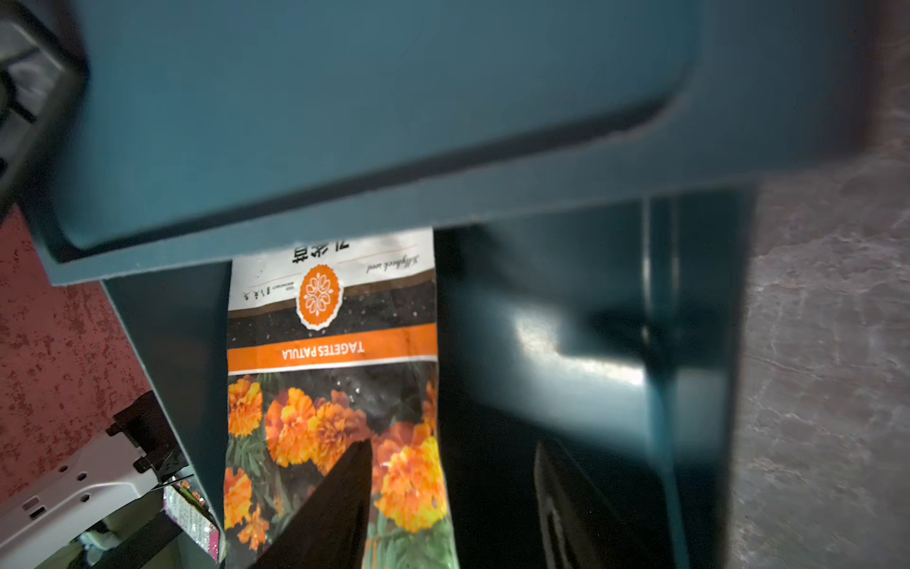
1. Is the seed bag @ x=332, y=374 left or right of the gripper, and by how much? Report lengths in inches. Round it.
Left 2 inches
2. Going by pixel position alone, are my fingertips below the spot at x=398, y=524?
No
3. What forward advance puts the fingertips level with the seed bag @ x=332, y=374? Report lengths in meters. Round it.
0.03 meters
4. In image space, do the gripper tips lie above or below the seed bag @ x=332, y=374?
Below
